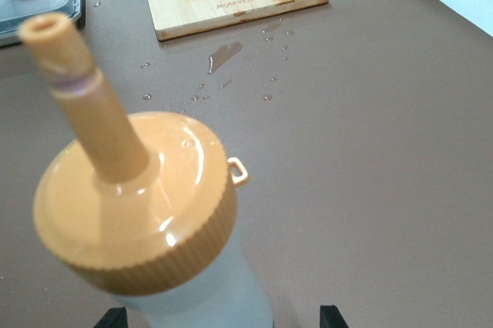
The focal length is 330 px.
Which way, and how far, should the hand shift sideways to be centered on the bottle located at <165, 260>? In centimeters, please. Return JSON. Use signs: + is right.
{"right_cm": -0.9}
Up or down from the gripper's aim in the wrist cam: how far to the bottle located at <165, 260>? In centimeters, please. Return JSON. Count down as positive.
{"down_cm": -5.3}
